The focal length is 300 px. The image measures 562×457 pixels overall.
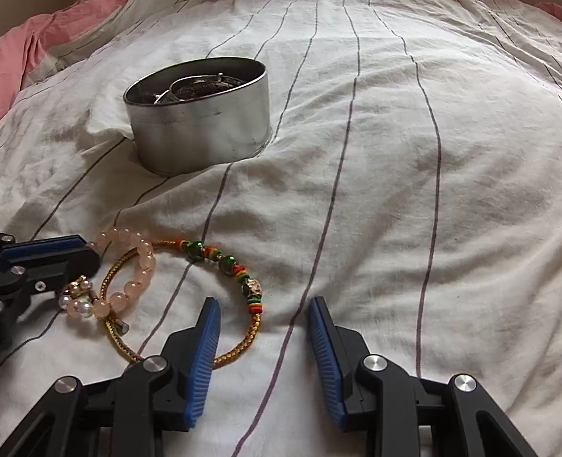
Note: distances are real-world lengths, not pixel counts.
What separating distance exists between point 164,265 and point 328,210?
81mm

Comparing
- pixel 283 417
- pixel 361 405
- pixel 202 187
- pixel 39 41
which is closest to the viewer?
pixel 361 405

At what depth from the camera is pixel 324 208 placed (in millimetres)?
143

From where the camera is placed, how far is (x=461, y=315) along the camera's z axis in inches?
4.09

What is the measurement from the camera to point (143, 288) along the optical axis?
127mm

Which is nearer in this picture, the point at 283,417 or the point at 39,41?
the point at 283,417

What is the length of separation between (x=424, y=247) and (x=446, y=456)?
9.2 cm

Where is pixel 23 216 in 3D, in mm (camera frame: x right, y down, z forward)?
(-171, -9, 149)

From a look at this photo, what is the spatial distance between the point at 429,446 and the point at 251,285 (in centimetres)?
9.2

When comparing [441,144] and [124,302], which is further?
[441,144]

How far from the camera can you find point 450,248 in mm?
124

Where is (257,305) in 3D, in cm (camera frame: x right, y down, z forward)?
(-0.9, 3.1, 11.8)

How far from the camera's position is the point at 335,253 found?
0.428 ft

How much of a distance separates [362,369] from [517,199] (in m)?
0.132

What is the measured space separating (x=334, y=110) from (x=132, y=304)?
16.6 cm

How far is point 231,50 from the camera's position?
0.998 ft

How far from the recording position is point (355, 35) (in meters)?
0.338

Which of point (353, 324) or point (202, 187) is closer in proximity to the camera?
point (353, 324)

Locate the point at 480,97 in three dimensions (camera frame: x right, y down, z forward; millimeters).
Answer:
(164, -107, 191)

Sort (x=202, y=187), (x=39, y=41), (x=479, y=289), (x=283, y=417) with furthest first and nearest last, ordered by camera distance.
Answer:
1. (x=39, y=41)
2. (x=202, y=187)
3. (x=479, y=289)
4. (x=283, y=417)

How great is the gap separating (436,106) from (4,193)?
1.135ft

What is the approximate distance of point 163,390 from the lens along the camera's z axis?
0.068 meters

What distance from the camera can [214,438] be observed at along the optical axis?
0.271 feet
